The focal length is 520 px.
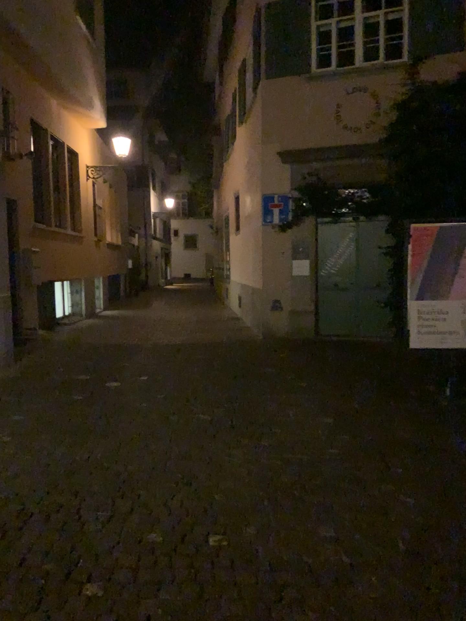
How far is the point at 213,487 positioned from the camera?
3.53m

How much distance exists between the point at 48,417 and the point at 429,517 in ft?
11.0

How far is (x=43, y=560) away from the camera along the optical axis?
2641 millimetres

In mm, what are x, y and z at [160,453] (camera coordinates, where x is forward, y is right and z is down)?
(4070, -565, 1181)

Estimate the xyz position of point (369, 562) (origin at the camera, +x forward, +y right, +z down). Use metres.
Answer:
(2.74, 0.73, 1.37)

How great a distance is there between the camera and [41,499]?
326cm

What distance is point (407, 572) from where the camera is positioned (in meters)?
2.65

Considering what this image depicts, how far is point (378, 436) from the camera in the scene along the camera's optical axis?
447 centimetres

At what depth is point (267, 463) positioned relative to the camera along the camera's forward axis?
12.9 feet

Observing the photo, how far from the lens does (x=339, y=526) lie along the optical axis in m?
3.12

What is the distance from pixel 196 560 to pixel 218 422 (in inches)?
85.0

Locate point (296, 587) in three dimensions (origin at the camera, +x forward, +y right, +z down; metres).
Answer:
(2.52, 0.31, 1.38)

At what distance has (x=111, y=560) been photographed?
2662 millimetres

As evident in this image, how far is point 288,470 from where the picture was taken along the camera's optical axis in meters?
3.83
